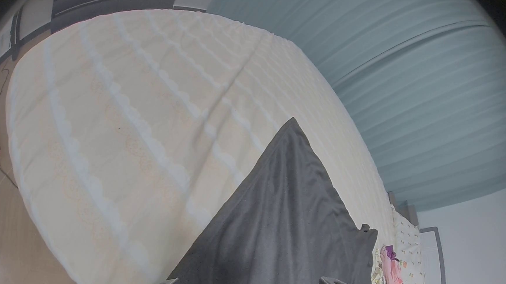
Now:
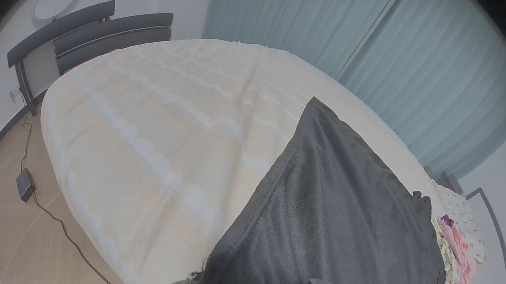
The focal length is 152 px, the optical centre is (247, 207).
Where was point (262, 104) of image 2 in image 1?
[230, 126]
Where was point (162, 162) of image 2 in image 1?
[114, 209]
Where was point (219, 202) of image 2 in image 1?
[161, 253]
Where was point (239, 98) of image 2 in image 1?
[205, 118]
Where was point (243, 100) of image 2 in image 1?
[210, 121]
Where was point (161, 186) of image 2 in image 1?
[114, 235]
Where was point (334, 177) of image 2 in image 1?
[274, 223]
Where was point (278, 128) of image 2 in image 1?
[236, 164]
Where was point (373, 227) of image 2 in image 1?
[297, 268]
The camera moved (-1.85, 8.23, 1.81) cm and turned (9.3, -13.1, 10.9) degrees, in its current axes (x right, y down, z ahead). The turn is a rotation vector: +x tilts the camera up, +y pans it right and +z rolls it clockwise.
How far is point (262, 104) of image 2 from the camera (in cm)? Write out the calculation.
In image 1: (230, 126)
Lens distortion: too large to triangulate
Estimated depth: about 21.6 cm
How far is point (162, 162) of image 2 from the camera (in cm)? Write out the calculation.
In image 1: (114, 209)
Lens distortion: too large to triangulate
Estimated depth: about 11.9 cm
